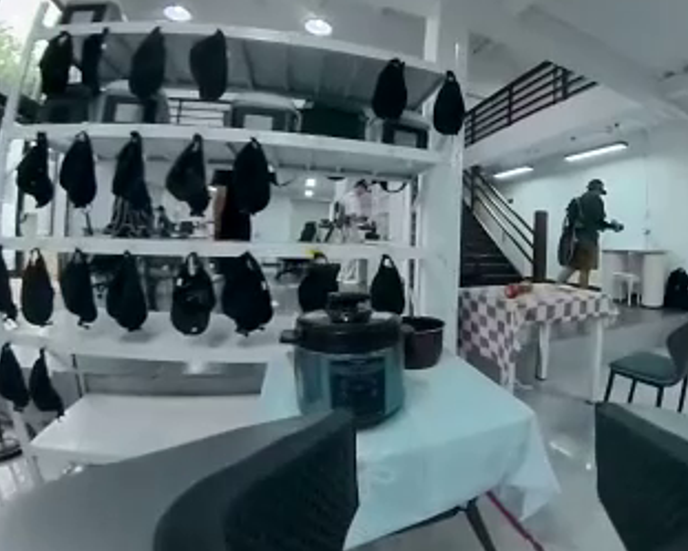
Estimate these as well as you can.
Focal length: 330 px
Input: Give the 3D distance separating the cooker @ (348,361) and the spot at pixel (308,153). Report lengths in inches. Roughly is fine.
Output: 43 in
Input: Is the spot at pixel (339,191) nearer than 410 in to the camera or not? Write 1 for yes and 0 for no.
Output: 1
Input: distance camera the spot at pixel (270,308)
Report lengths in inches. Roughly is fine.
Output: 52 in
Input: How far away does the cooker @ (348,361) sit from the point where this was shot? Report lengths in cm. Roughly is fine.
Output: 68 cm
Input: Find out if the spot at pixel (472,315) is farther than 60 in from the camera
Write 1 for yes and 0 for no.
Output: 1
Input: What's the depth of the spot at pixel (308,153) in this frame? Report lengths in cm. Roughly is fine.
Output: 149 cm
